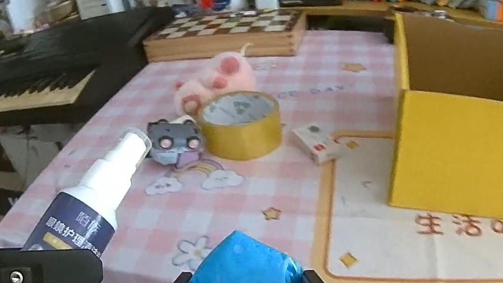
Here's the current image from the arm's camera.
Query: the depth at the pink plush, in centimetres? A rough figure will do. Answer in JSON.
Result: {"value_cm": 43}
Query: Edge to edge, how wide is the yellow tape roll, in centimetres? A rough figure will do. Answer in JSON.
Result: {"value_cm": 9}
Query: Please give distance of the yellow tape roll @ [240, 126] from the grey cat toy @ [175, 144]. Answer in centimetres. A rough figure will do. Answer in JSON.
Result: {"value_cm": 7}
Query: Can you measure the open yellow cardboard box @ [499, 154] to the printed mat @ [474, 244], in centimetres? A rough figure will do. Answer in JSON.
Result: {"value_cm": 8}
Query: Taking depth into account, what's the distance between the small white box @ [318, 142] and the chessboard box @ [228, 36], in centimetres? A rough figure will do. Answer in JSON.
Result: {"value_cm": 32}
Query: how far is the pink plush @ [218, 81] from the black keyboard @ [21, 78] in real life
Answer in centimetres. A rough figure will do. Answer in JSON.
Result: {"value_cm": 58}
